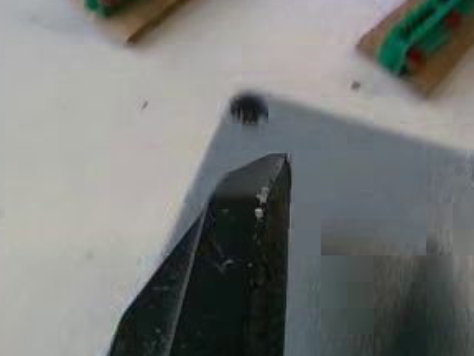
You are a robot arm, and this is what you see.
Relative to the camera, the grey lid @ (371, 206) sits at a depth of 12cm.
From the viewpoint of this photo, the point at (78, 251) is 17cm away.
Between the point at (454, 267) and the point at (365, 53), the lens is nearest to the point at (454, 267).
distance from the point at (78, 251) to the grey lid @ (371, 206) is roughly 8cm
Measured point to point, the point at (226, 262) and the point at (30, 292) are 11cm apart.
